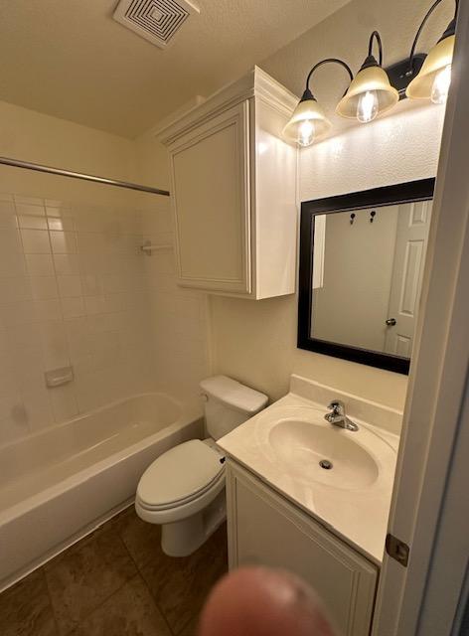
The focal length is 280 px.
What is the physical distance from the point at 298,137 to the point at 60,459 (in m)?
2.37

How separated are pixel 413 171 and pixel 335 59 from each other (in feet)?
1.66

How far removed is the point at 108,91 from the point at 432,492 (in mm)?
2096

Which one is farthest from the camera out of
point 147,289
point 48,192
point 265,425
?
point 147,289

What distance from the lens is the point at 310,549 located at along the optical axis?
80cm

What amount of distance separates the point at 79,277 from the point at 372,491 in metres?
2.01

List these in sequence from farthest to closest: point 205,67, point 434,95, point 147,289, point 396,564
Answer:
1. point 147,289
2. point 205,67
3. point 434,95
4. point 396,564

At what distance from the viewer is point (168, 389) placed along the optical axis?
2293mm

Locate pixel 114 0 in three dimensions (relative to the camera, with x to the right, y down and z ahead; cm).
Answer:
(-44, -115, 100)

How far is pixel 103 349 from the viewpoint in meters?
2.10

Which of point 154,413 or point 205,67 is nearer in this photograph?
point 205,67

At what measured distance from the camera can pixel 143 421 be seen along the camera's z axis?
2303 millimetres

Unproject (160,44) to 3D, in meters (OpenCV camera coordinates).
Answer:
(-0.32, -1.17, 1.19)

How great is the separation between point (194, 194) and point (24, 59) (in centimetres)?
100

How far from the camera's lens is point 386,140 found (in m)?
0.95

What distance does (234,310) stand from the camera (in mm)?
1584

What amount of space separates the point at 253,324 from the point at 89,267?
1282 mm

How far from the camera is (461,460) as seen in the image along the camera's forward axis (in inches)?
15.9

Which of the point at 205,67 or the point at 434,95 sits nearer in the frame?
the point at 434,95

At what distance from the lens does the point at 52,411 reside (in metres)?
1.89

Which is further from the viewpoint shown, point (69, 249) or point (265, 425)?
point (69, 249)

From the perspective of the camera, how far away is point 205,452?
1.48 m

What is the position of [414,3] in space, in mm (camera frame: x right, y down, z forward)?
(558, -973, 855)
